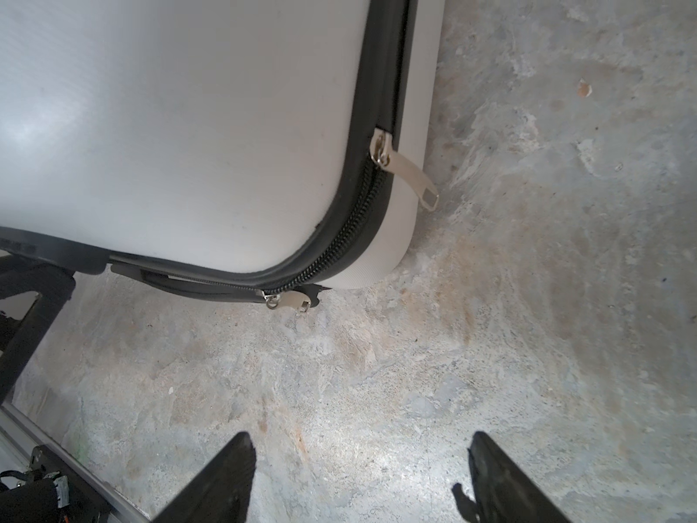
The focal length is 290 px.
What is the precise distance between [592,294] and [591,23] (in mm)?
166

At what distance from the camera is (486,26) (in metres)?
0.23

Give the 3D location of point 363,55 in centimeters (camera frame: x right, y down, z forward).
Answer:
(0.6, -7.5, 11.9)

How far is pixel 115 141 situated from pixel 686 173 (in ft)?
0.84

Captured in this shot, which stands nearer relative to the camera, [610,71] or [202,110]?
[202,110]

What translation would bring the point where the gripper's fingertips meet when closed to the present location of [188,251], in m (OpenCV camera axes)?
(-0.057, -0.060, 0.013)

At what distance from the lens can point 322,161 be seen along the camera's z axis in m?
0.11

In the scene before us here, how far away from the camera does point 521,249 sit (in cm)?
19.2

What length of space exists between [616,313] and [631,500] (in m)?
0.09

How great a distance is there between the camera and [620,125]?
0.591 feet

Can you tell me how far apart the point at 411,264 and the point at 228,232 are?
0.506 ft

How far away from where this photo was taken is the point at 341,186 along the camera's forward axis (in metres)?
0.12

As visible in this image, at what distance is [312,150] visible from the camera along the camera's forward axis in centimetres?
10.4

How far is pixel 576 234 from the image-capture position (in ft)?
0.59

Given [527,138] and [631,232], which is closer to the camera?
[631,232]

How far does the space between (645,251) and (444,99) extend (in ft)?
0.54

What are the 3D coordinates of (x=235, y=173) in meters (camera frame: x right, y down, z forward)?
(-0.032, -0.023, 0.085)

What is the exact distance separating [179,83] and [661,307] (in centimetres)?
23.4

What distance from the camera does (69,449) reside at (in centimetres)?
40.7

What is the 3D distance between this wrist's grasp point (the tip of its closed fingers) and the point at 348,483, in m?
0.16

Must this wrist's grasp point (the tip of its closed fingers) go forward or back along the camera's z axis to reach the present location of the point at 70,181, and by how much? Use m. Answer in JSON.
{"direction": "back", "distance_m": 0.021}

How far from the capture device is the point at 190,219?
3.50 inches

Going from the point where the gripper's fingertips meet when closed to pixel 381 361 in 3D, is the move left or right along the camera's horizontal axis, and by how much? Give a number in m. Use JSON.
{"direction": "right", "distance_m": 0.025}

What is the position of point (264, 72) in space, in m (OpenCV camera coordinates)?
(-0.022, -0.046, 0.080)

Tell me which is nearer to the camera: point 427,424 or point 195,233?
point 195,233

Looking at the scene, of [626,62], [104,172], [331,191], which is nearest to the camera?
[104,172]

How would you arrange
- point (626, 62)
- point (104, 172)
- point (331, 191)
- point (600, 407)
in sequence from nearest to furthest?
1. point (104, 172)
2. point (331, 191)
3. point (600, 407)
4. point (626, 62)
